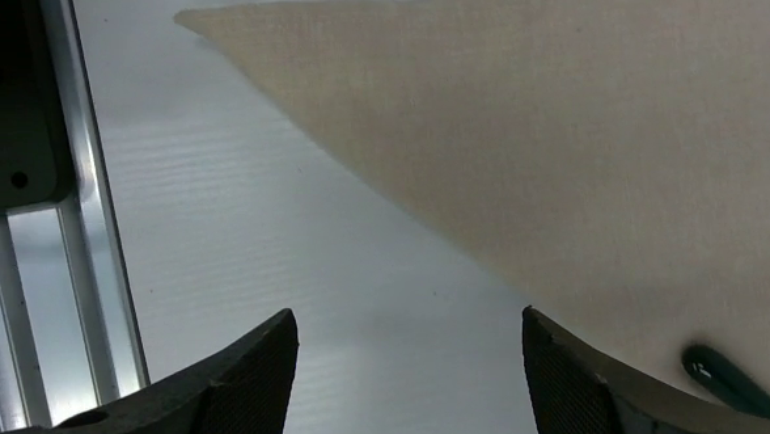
**Question:** Need depth of the rail at x=76, y=231 from the camera.
**Answer:** ~0.208 m

**Question:** Left or right of the claw is the napkin at x=586, y=126?
**Answer:** Right

**Question:** how much to nudge the hand left or right for the rail at x=76, y=231
**Answer:** 0.136 m to the left

**Question:** fingertips to the fork at x=728, y=382 under 0.07 m? Reply YES or NO.
**Answer:** NO

**Question:** how much further forward from the jaw tips to the napkin at x=586, y=126
**Answer:** ~0.095 m

